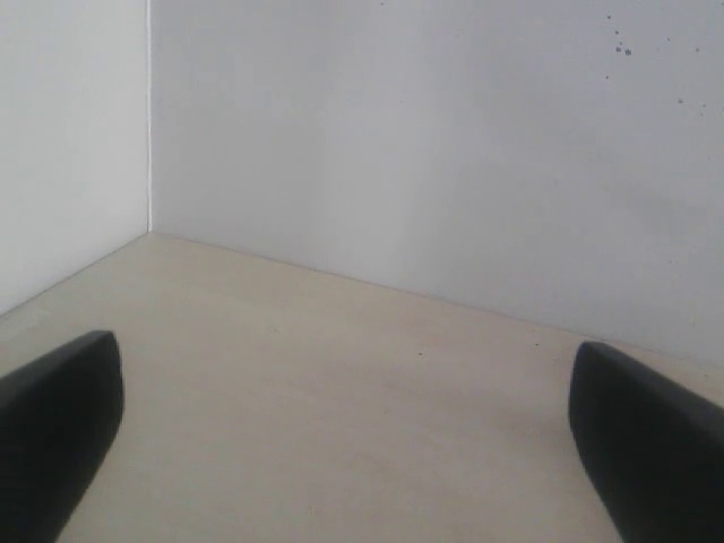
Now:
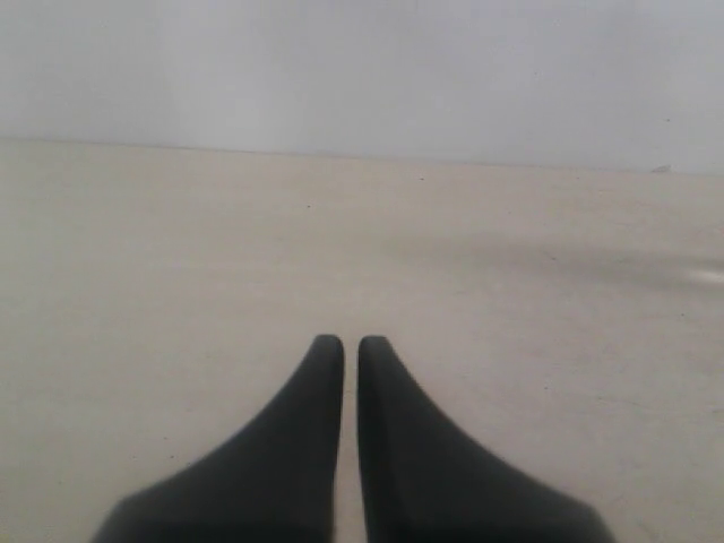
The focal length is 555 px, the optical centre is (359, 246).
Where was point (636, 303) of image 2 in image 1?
out of view
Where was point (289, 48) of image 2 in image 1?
[428, 202]
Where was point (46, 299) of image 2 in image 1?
[179, 409]
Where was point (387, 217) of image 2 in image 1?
[500, 384]
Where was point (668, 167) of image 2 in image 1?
out of view
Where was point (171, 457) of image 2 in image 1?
out of view
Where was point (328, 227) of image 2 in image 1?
[440, 383]
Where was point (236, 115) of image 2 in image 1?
[368, 251]
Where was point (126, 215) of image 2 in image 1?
[256, 333]
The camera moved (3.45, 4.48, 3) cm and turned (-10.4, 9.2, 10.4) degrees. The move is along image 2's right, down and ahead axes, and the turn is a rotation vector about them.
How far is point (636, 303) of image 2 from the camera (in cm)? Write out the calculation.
Match in image 1: out of view, so can't triangulate
Depth by eye ≈ 46.1 cm
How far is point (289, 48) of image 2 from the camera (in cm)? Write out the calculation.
Match in image 1: (428, 202)
Lens distortion: small
Without the rotation = (428, 202) rotated by (10.4, -9.2, -10.4) degrees = (321, 95)
Shift in y = 95 − 48 = 47 px
Pixels from centre = 95 − 246 = -151 px
Depth = (focal length × move down − pixels from centre × move ahead) ÷ shift = (555 × 4.48 − (-151) × 3) ÷ 47 = (2486.4 − (-453)) ÷ 47 = 2939.4 ÷ 47 = 62.5 cm
